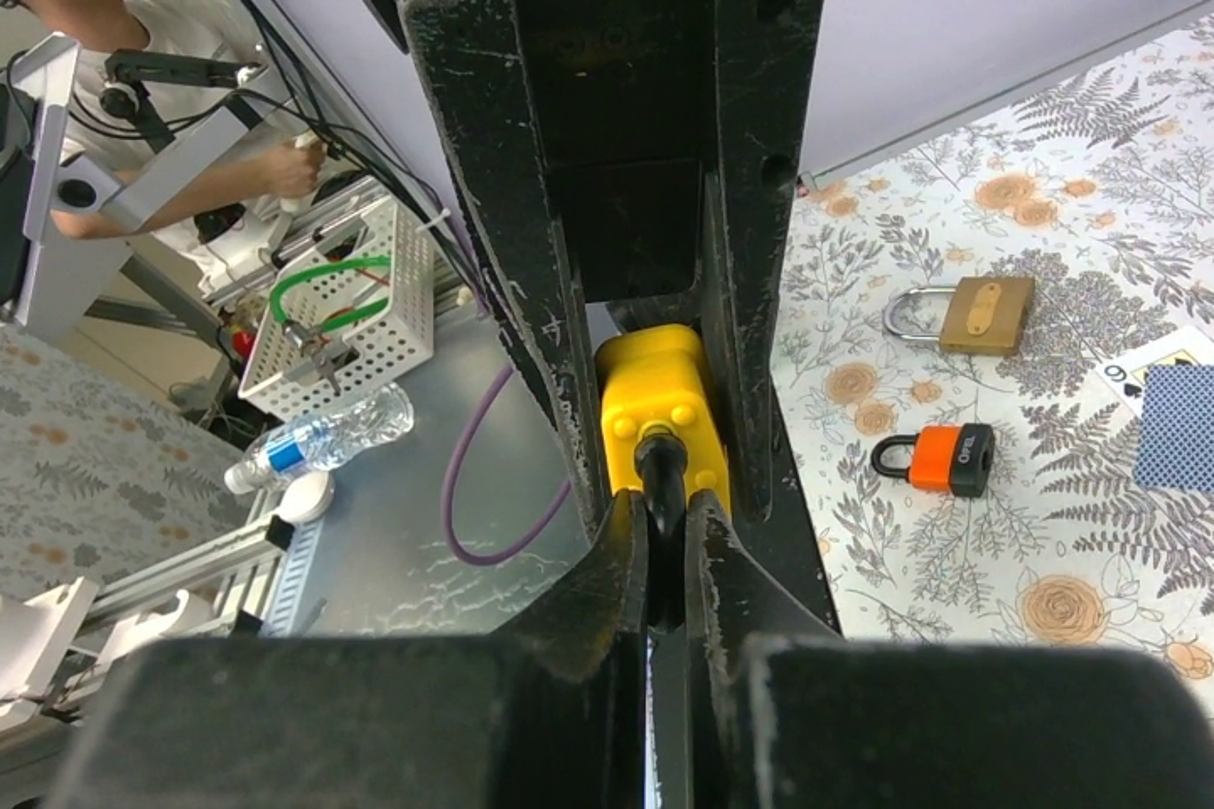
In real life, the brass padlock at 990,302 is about 0.104m long.
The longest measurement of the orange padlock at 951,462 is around 0.074m.
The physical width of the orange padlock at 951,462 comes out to 0.041m.
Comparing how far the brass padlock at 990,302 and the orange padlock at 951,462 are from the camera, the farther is the brass padlock.
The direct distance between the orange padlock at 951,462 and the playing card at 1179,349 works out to 0.158m.
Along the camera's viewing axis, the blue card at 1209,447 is 0.395m out.
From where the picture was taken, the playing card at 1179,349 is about 0.439m away.
